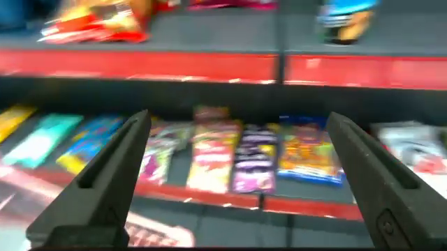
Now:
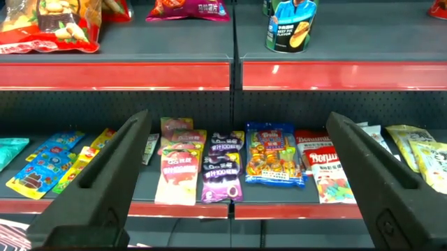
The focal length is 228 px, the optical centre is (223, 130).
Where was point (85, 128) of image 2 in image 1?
[128, 111]
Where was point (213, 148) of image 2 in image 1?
[246, 138]
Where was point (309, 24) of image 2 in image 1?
[367, 14]
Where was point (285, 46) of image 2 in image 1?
[336, 37]
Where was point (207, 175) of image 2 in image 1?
[238, 165]
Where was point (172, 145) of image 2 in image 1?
[205, 133]
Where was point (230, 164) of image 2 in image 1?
[261, 156]
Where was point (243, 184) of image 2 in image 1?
[275, 177]
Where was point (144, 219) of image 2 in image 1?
[175, 201]
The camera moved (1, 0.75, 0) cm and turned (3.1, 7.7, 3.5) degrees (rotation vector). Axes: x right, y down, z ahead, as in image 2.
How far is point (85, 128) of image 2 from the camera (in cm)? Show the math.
In image 1: (128, 111)
Lens distortion: small
With the camera's turn undone = (128, 111) rotated by (-3.1, -7.7, -3.5) degrees = (89, 130)
Parallax in x = 89 − 85 = 4 px, too small to triangulate
Estimated depth ≈ 81.0 cm
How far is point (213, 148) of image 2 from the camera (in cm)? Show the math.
In image 1: (246, 138)
Lens distortion: small
With the camera's turn undone = (246, 138) rotated by (-3.1, -7.7, -3.5) degrees = (216, 150)
Parallax in x = 216 − 213 = 3 px, too small to triangulate
Estimated depth ≈ 72.0 cm
